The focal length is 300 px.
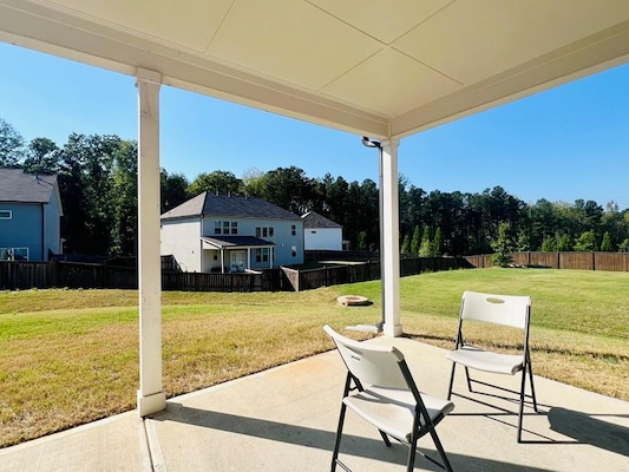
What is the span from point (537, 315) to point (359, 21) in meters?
7.31

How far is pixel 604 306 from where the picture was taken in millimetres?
7393

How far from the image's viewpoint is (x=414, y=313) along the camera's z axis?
6.55 metres

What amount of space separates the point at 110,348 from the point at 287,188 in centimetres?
2924

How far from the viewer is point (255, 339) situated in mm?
3828

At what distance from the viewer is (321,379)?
2.66 meters

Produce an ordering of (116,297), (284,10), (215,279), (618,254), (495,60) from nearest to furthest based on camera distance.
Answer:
1. (284,10)
2. (495,60)
3. (116,297)
4. (215,279)
5. (618,254)

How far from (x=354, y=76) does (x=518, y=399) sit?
3012 mm

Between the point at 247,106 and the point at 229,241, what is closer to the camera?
the point at 247,106

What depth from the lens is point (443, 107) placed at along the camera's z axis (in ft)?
10.4

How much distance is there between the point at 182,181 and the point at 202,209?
1438 cm

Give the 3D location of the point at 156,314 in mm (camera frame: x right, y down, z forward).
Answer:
(-1185, 588, 2222)

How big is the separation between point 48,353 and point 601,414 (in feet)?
16.9

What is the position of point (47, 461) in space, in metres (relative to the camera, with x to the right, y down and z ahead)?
(-1.49, 1.26, 1.66)

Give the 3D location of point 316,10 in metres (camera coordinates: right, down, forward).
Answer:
(0.02, -1.42, 1.85)

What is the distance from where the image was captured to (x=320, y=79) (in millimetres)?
2722

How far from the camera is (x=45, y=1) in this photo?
178cm

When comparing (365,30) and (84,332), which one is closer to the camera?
(365,30)

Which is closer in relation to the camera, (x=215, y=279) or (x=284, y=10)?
(x=284, y=10)

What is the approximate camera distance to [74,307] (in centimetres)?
737

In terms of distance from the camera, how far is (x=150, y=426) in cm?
200

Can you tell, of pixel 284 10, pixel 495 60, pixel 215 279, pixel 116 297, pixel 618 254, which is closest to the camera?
pixel 284 10

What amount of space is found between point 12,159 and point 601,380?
34.0 meters
